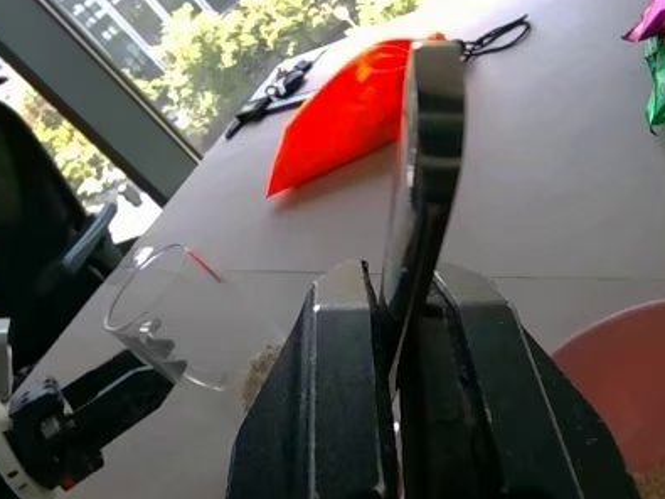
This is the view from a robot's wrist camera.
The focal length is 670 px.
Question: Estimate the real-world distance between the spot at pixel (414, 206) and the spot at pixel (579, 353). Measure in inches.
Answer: 8.4 in

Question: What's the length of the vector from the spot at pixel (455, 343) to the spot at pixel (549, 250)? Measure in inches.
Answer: 13.0 in

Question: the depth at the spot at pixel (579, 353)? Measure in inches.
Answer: 9.9 in

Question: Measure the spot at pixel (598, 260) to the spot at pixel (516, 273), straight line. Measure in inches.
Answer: 1.9 in

